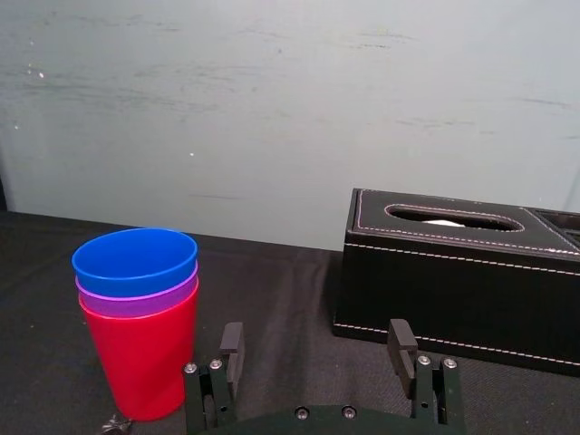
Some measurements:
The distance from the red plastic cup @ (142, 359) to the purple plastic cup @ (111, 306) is 37 millimetres.
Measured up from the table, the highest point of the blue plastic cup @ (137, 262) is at 104 millimetres.
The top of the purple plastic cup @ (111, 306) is 92 millimetres above the table.
